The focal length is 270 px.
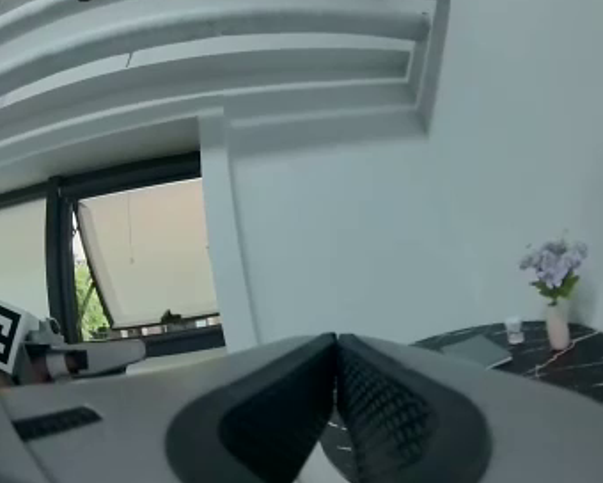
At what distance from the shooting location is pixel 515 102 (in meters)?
0.62

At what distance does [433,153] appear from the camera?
3.790 feet

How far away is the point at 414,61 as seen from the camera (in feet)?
3.60

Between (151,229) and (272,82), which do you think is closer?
(272,82)

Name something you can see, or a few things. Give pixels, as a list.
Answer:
- table [577, 370]

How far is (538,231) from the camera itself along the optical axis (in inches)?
26.40

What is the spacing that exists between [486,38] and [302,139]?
84.3cm

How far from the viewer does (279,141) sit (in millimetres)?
1098

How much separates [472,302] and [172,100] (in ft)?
5.32

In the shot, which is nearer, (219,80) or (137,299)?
(219,80)

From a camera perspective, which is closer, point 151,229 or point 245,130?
point 245,130

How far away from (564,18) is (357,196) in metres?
0.96

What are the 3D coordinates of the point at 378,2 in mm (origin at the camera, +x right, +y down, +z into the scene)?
(408, -1367, 1125)

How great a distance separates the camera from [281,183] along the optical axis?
3.517 feet

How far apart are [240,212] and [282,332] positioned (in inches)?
19.04

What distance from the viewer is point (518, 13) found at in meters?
0.47

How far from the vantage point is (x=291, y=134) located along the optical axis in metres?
1.11

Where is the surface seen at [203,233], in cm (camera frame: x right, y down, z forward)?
(-53.9, -3.6, 145.3)
